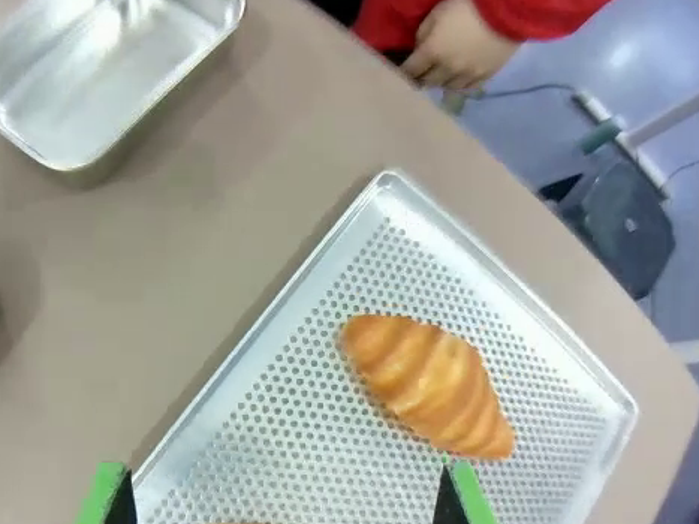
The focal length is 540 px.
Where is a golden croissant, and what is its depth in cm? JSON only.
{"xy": [422, 370], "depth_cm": 33.2}
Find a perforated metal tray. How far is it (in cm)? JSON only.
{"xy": [282, 448], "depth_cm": 35.2}
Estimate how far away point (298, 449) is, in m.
0.35
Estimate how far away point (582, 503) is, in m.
0.38
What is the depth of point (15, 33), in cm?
30.7
